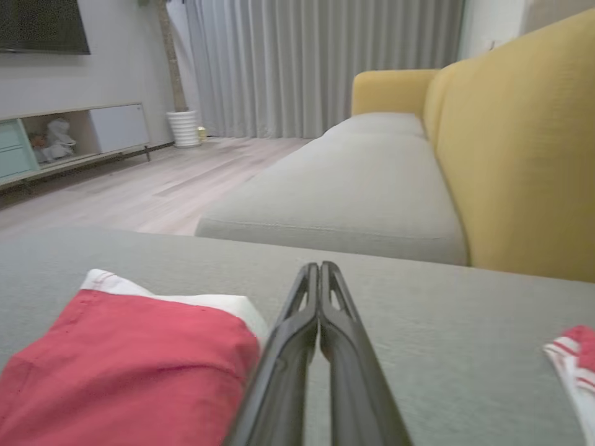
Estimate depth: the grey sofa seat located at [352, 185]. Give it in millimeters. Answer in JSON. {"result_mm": 690}
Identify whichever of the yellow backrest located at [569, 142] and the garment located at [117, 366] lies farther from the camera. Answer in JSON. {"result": "yellow backrest"}
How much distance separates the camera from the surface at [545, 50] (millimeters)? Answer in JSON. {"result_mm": 398}
